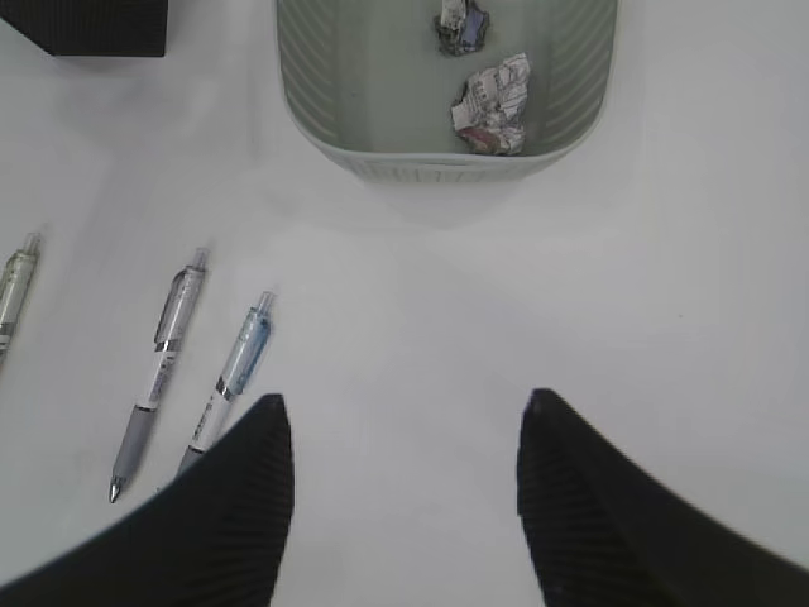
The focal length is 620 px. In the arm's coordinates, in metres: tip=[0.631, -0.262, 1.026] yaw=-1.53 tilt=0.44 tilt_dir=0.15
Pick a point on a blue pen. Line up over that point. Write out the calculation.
Blue pen: pixel (254, 334)
Spot straight below the gripper: (414, 326)
Offset right in the picture ~ -0.091 m
Offset up in the picture ~ -0.003 m
Picture right, in the arm's axes = (cos(yaw), sin(yaw)) = (cos(-1.53), sin(-1.53)) = (0.041, -0.999)
Picture up, in the arm's axes = (-sin(yaw), cos(yaw)) = (0.999, 0.041)
Move = offset right * picture right + offset up * picture up = -0.091 * (0.041, -0.999) + (-0.003) * (0.999, 0.041) = (-0.007, 0.091) m
Goal = tip + move = (0.631, -0.262) + (-0.007, 0.091) = (0.624, -0.171) m
Length of the move = sqrt((-0.007)**2 + 0.091**2) = 0.091 m
Already lined up (within 0.02 m)? 0.091 >= 0.02, so no
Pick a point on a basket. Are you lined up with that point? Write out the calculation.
Basket: pixel (372, 89)
Spot straight below the gripper: (414, 326)
Offset right in the picture ~ -0.024 m
Offset up in the picture ~ 0.143 m
Picture right, in the arm's axes = (cos(yaw), sin(yaw)) = (cos(-1.53), sin(-1.53)) = (0.041, -0.999)
Picture up, in the arm's axes = (-sin(yaw), cos(yaw)) = (0.999, 0.041)
Move = offset right * picture right + offset up * picture up = -0.024 * (0.041, -0.999) + 0.143 * (0.999, 0.041) = (0.142, 0.030) m
Goal = tip + move = (0.631, -0.262) + (0.142, 0.030) = (0.773, -0.232) m
Length of the move = sqrt(0.142**2 + 0.030**2) = 0.145 m
Lined up (within 0.02 m)? 0.145 >= 0.02, so no
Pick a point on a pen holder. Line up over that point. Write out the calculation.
Pen holder: pixel (105, 28)
Spot straight below the gripper: (414, 326)
Offset right in the picture ~ -0.171 m
Offset up in the picture ~ 0.169 m
Picture right, in the arm's axes = (cos(yaw), sin(yaw)) = (cos(-1.53), sin(-1.53)) = (0.041, -0.999)
Picture up, in the arm's axes = (-sin(yaw), cos(yaw)) = (0.999, 0.041)
Move = offset right * picture right + offset up * picture up = -0.171 * (0.041, -0.999) + 0.169 * (0.999, 0.041) = (0.162, 0.178) m
Goal = tip + move = (0.631, -0.262) + (0.162, 0.178) = (0.793, -0.084) m
Length of the move = sqrt(0.162**2 + 0.178**2) = 0.241 m
Already lined up (within 0.02 m)? 0.241 >= 0.02, so no
